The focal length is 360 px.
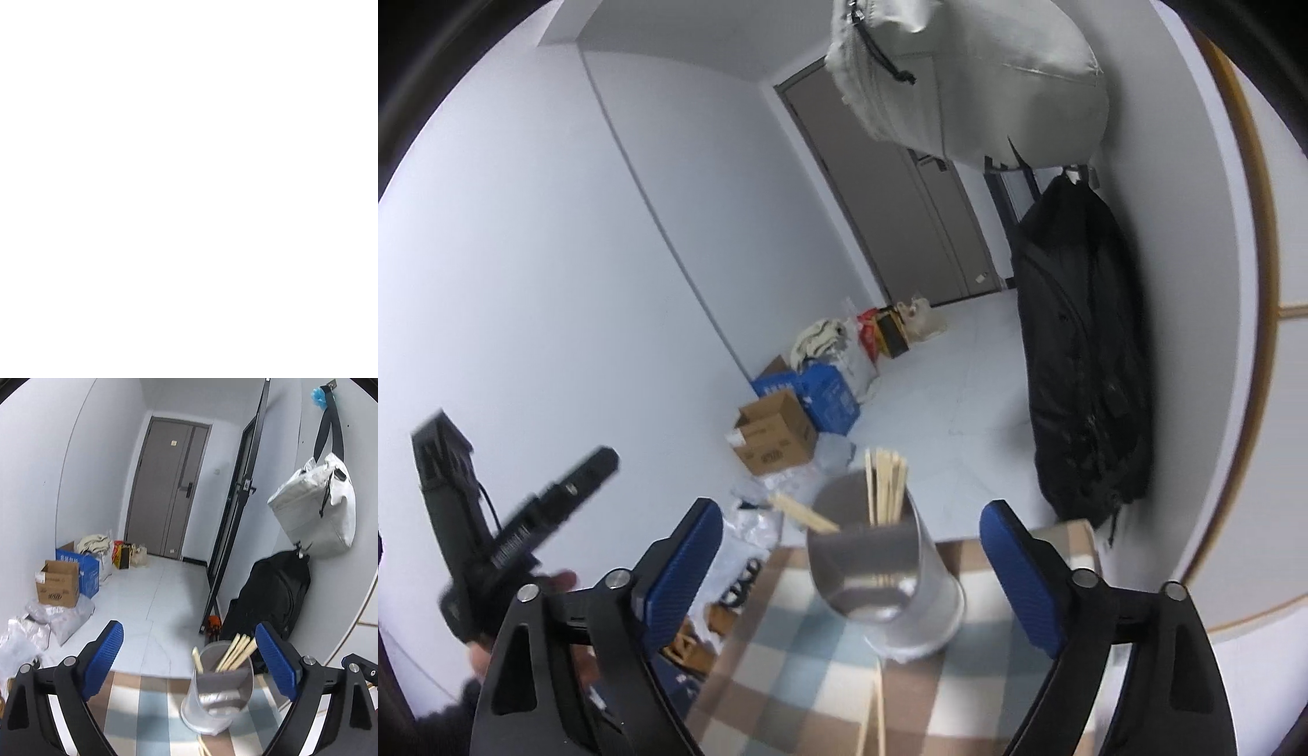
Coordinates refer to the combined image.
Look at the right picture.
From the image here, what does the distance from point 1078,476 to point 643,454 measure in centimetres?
117.4

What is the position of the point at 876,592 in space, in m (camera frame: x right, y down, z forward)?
(0.019, 0.161, 0.274)

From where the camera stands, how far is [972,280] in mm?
2298

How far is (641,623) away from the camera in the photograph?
60 millimetres

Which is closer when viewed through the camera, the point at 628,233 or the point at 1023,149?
the point at 1023,149

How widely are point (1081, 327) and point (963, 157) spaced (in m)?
0.188

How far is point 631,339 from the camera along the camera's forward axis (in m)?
1.043

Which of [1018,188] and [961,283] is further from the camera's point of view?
[961,283]

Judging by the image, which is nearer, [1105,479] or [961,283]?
[1105,479]

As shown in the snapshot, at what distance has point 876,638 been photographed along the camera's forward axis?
0.914ft

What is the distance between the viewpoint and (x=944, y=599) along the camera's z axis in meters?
0.287

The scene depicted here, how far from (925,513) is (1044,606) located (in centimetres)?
99.8

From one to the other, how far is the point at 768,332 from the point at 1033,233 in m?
1.464

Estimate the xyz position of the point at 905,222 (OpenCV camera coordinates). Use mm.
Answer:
(360, -1243, 2214)

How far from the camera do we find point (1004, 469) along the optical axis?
3.288ft

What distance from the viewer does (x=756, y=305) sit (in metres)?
1.604

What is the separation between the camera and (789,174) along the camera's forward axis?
6.461 feet
